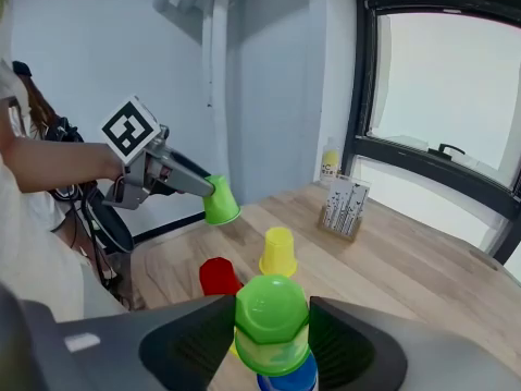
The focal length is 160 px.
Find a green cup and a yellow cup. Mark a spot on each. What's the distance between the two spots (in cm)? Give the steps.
Green cup: at (222, 208), depth ≈ 28.5 cm
Yellow cup: at (277, 260), depth ≈ 27.8 cm
Offset in the image plane ≈ 13.4 cm
Depth offset = 28.5 - 27.8 = 0.7 cm
Distance = √(offset in the image plane² + depth offset²) = √(13.4² + 0.7²) = 13.4 cm
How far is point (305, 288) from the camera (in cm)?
27.2
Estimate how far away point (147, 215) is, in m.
1.293
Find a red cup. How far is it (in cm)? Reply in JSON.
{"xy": [218, 276], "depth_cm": 20.5}
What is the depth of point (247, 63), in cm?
83.4
